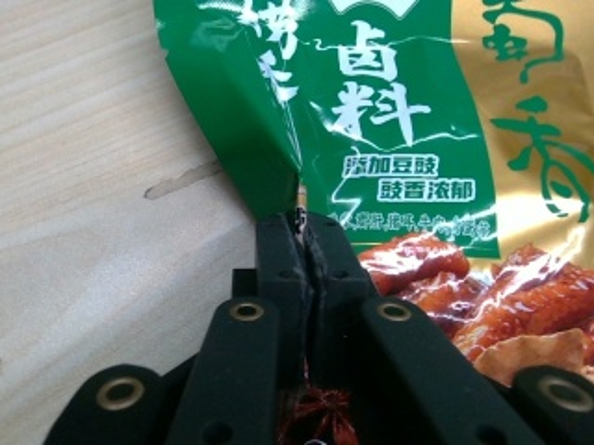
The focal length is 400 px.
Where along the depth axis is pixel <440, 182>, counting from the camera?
11.3 cm

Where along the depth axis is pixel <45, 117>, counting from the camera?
12.7 cm

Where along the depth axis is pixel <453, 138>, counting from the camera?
12.1 cm

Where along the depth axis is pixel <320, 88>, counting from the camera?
12.1 cm

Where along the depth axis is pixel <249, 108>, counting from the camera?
10.2 cm

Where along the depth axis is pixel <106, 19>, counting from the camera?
14.6 cm

